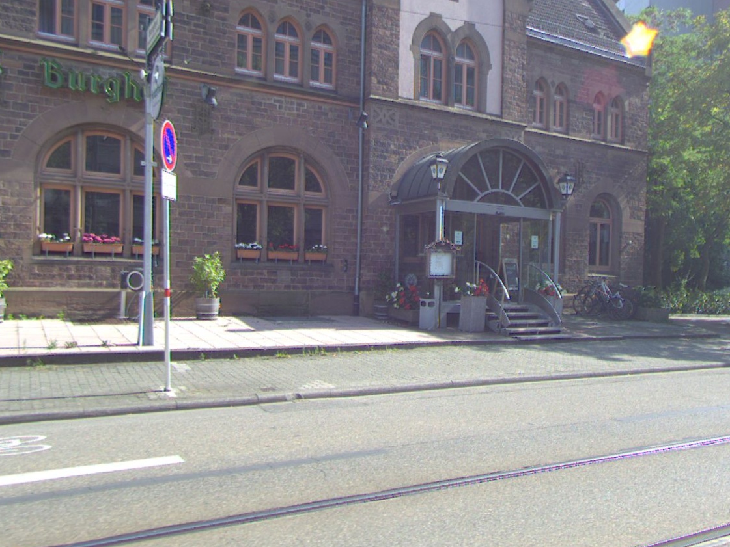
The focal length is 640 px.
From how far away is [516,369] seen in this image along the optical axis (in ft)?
34.3

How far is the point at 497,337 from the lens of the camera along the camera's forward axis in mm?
13269

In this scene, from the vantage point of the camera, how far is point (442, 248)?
46.9 feet

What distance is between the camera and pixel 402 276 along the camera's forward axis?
16.5 m

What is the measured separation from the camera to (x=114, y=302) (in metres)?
13.3

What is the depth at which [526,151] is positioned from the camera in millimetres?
15527

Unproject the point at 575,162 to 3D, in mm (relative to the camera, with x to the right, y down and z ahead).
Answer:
(6587, -3329, 19974)

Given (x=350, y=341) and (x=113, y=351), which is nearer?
(x=113, y=351)

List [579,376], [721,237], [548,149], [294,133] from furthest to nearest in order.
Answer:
[721,237], [548,149], [294,133], [579,376]

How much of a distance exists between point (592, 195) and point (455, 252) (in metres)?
8.02

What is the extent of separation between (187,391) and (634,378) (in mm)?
6895

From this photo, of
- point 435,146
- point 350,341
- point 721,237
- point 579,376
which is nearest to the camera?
point 579,376

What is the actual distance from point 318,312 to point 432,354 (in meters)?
4.90

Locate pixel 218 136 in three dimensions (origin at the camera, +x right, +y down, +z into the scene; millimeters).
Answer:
(-3284, -2970, 14475)

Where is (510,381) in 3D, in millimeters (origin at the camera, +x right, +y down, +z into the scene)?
(2275, 1618, 9929)

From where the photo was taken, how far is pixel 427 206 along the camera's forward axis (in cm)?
1460

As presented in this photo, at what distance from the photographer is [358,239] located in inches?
631

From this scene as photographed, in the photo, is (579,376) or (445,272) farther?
(445,272)

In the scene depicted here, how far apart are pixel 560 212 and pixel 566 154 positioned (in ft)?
5.73

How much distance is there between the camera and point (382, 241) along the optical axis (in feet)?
52.9

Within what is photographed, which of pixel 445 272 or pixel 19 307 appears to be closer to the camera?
pixel 19 307

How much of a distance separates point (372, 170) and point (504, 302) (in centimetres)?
449

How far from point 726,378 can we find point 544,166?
10.2m
